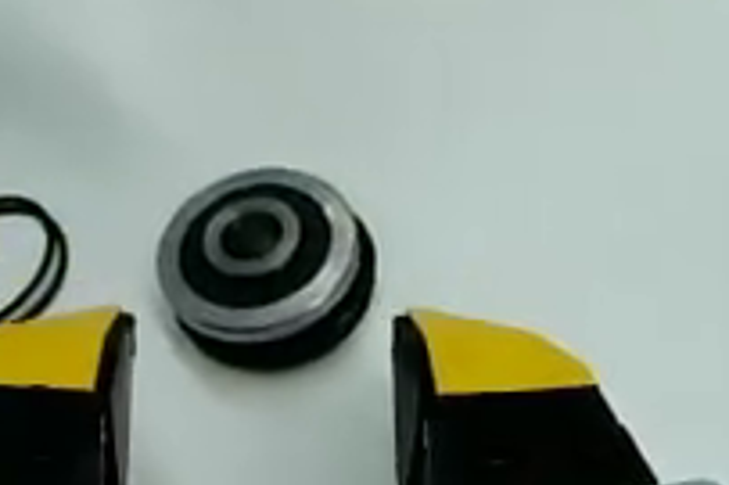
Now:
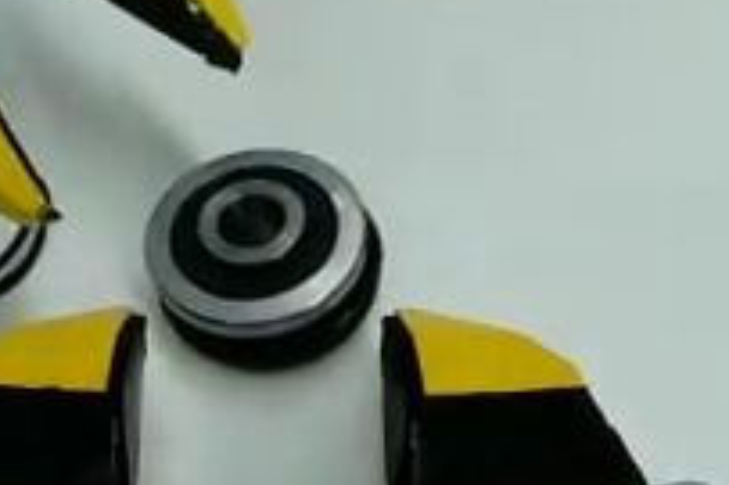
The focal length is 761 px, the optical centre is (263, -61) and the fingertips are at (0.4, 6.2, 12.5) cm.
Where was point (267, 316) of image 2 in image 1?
[269, 321]
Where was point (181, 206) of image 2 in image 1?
[187, 226]
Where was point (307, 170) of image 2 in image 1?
[301, 186]
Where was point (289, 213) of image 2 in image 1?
[285, 226]
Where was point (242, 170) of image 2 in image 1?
[241, 190]
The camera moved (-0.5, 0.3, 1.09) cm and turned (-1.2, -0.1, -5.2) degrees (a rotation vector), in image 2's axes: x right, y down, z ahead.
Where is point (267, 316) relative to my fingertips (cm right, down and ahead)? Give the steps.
Match in image 1: (269, 321)
Lens distortion: too large to triangulate
Depth ≈ 11.8 cm
Right of the camera ≈ 0.1 cm
Down from the camera ≈ 6.4 cm
From the fingertips = (right, down, depth) - fingertips = (0.1, 6.4, 11.8) - (0.4, 6.2, 12.5) = (-0.3, 0.2, -0.7) cm
Between the fingers? yes
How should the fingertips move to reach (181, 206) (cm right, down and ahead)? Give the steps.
Match in image 1: (187, 226)
Lens distortion: too large to triangulate
Depth ≈ 14.0 cm
Right of the camera ≈ -1.6 cm
Down from the camera ≈ 5.1 cm
From the fingertips = (right, down, depth) - fingertips = (-1.6, 5.1, 14.0) - (0.4, 6.2, 12.5) = (-2.0, -1.1, 1.5) cm
Between the fingers? maybe
